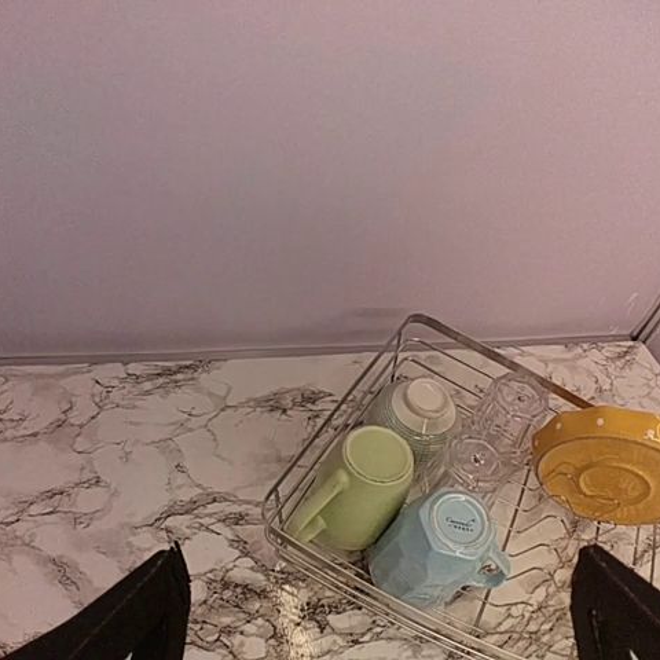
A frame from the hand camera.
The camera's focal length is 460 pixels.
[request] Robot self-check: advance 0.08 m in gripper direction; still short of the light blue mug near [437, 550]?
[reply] Yep
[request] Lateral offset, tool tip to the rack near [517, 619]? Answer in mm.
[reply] right: 142
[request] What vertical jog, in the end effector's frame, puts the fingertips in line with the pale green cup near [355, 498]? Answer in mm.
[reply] down: 169
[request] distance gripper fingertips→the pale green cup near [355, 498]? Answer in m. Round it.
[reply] 0.26
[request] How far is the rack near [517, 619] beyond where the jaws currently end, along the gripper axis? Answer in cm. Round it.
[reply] 18
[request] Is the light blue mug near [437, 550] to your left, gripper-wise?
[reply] Nope
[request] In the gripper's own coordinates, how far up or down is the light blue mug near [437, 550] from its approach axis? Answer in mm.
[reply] down: 177
